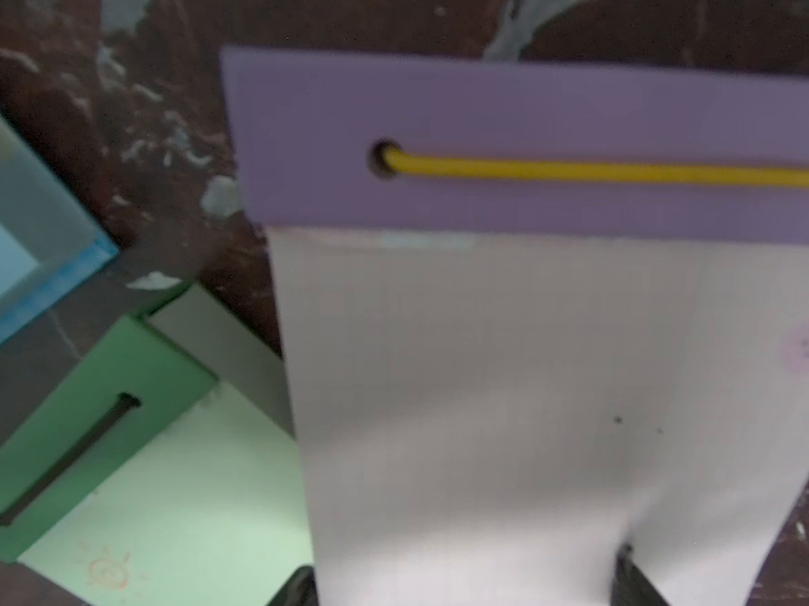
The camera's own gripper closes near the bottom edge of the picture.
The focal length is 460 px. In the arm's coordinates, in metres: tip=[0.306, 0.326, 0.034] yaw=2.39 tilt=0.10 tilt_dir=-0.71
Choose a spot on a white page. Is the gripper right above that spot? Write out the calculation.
White page: pixel (549, 397)
Where the gripper would land: (467, 577)
Error right in the image ≈ 0.013 m
Error up in the image ≈ 0.041 m
Image right, in the arm's axes = (cos(yaw), sin(yaw)) = (cos(2.39), sin(2.39)) = (-0.731, 0.683)
Image up, in the arm's axes = (-sin(yaw), cos(yaw)) = (-0.683, -0.731)
Move = error right × image right + error up × image up = 0.013 × (-0.731, 0.683) + 0.041 × (-0.683, -0.731) = (-0.038, -0.021) m
Target = tip + move = (0.306, 0.326) + (-0.038, -0.021) = (0.268, 0.305) m
Length of the move = √((-0.038)² + (-0.021)²) = 0.043 m
Lined up (within 0.02 m)? 0.043 ≥ 0.02, so no
